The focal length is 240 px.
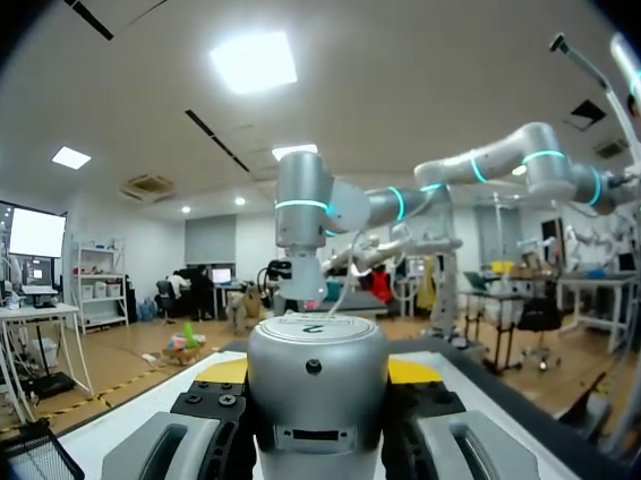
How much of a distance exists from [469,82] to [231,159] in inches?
123.21

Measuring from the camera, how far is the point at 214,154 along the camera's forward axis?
9.679 ft

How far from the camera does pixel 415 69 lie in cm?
161.6

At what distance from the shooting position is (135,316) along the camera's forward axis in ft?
11.885

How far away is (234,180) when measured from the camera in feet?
12.836

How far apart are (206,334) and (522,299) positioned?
13.303 ft

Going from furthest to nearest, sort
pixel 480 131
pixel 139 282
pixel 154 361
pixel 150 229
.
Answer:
pixel 150 229, pixel 139 282, pixel 480 131, pixel 154 361

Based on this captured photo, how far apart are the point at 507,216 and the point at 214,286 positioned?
6.300m

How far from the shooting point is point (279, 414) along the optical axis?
0.062 meters

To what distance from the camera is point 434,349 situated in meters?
0.550

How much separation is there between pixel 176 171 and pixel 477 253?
5940mm

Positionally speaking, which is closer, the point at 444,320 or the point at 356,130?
the point at 444,320

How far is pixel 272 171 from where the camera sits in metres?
3.723

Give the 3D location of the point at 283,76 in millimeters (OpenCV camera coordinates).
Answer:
(-310, -1391, 1671)

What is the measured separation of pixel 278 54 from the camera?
1.415m

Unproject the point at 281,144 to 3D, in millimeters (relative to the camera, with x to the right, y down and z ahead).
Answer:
(-507, -1254, 2934)

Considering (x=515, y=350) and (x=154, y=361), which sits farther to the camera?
(x=154, y=361)

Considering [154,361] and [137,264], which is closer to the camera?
[154,361]

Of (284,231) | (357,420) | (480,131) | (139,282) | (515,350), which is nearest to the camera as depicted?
(357,420)

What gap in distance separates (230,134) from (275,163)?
1002 millimetres

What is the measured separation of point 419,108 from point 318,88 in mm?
1098

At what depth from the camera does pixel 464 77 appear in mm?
1559

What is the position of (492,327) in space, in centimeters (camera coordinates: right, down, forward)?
(246.7, 121.1, 262.6)
